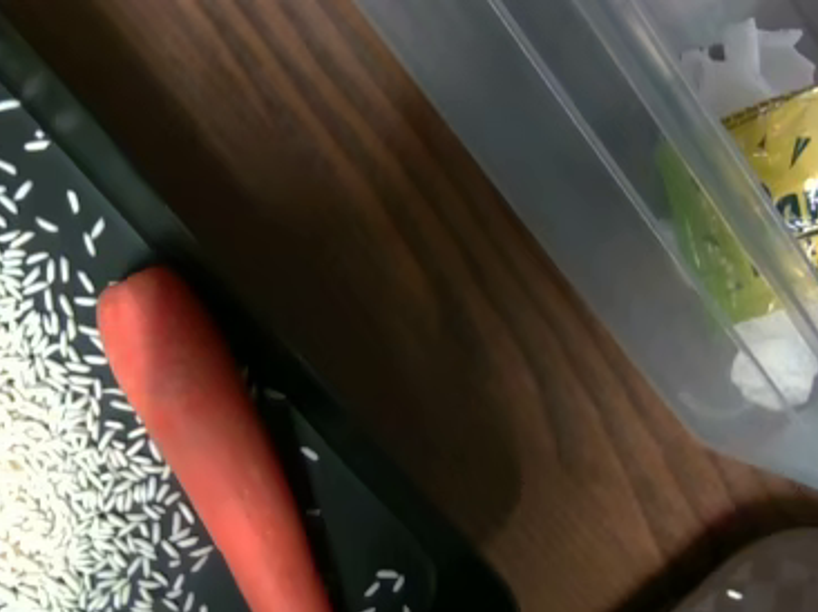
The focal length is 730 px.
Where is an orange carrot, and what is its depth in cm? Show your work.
Location: (168, 358)
Endpoints: (198, 512), (278, 467)
Size in pixels = √((278 − 198)² + (512 − 467)²) = 92 px
True size ≈ 2.5 cm
Distance = focal length × true size ÷ size in pixels = 730 × 2.5 ÷ 92 = 19.8 cm
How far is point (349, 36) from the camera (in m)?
0.20
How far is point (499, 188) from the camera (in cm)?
21.9
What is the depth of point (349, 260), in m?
0.21
